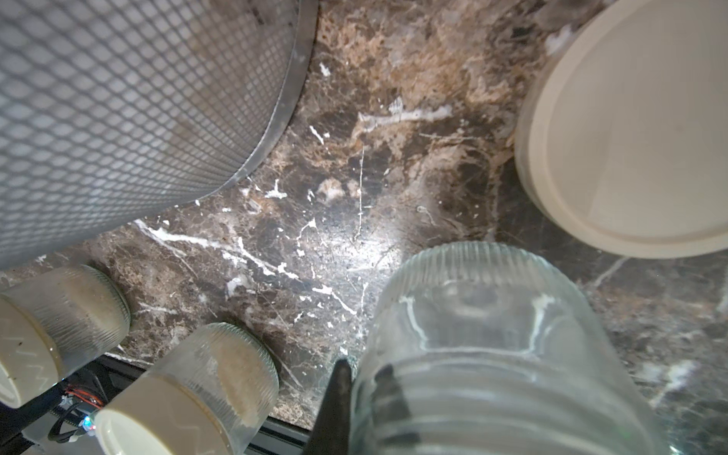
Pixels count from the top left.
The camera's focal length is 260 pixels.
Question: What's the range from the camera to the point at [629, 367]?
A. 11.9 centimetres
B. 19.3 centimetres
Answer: A

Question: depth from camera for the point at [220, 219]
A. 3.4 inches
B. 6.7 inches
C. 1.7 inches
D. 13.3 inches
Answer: B

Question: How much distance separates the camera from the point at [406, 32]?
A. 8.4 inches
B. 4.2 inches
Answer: B

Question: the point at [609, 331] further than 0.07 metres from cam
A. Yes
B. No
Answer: A

